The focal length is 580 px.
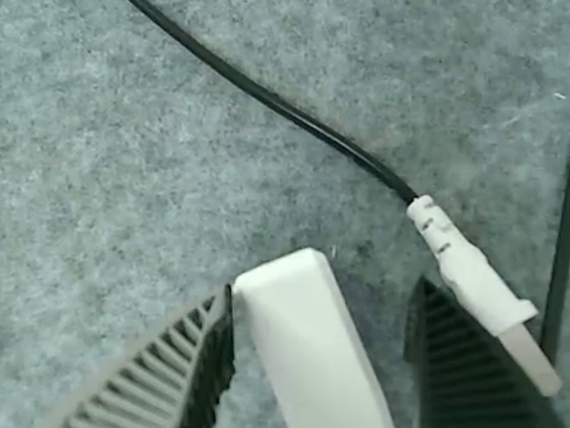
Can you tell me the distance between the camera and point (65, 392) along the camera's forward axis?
146 millimetres

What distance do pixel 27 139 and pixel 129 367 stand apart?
8.7cm

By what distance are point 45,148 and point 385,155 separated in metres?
0.092

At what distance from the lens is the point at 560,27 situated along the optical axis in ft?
0.539

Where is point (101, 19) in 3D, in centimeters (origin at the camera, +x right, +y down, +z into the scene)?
(-5.2, -5.5, 16.3)

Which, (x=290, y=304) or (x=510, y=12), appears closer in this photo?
(x=290, y=304)

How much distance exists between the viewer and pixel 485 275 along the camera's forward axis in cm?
13.4

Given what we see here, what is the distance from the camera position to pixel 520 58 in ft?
0.533

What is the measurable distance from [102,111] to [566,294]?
0.437 ft

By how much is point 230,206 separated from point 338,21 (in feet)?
0.202

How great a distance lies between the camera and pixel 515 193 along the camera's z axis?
15.6 cm

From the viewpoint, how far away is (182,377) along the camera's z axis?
0.313ft

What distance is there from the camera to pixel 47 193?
0.154m

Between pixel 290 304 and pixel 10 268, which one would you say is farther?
pixel 10 268

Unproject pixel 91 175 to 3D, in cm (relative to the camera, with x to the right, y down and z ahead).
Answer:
(-5.2, -1.0, 15.5)

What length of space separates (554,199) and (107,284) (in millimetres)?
121

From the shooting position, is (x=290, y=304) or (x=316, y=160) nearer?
(x=290, y=304)

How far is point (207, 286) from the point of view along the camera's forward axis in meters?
0.150

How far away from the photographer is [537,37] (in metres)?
0.164

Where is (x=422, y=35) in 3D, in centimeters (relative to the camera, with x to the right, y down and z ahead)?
(3.9, -5.1, 16.3)
